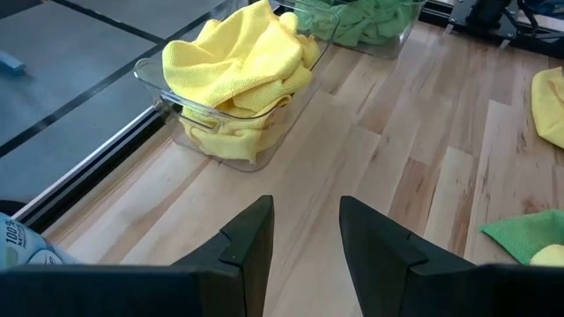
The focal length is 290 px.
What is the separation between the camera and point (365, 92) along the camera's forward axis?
0.468 m

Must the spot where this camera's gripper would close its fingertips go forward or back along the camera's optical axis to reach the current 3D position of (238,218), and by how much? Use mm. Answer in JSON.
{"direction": "back", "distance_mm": 27}

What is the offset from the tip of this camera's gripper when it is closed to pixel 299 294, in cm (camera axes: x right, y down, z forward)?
(0.5, 11.2, 17.0)

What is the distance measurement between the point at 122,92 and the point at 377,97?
5.724 feet

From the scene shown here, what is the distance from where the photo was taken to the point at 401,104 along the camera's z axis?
1.491ft

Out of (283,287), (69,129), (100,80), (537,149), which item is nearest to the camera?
(283,287)

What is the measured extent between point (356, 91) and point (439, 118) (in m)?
0.134

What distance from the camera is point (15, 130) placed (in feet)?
4.997

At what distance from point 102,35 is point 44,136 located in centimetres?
101.5

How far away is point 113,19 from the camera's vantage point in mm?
2265

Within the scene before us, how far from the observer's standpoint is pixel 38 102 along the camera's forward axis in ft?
5.449

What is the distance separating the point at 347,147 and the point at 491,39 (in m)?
0.441

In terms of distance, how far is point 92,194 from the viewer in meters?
0.335

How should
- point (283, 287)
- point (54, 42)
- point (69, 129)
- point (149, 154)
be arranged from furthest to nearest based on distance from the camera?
1. point (54, 42)
2. point (69, 129)
3. point (149, 154)
4. point (283, 287)

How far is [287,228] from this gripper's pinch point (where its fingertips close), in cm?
21.9

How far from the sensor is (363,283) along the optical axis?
0.270 ft

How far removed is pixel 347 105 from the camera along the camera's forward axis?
1.470 feet

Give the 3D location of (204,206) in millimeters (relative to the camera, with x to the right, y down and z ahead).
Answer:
(-93, 53, 333)

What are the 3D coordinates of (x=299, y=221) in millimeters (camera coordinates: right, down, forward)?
(18, 69, 327)

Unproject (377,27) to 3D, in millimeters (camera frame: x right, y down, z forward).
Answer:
(169, -241, 512)

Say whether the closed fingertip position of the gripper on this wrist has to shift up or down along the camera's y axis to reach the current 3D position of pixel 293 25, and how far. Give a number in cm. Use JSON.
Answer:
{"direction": "up", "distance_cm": 18.2}

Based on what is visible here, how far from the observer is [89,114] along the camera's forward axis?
5.312 ft

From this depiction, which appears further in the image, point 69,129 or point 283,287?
point 69,129

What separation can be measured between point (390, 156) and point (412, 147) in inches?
1.56

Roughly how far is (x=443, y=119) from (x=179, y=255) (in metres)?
0.417

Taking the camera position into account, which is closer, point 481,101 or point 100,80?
point 481,101

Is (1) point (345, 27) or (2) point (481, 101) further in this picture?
(1) point (345, 27)
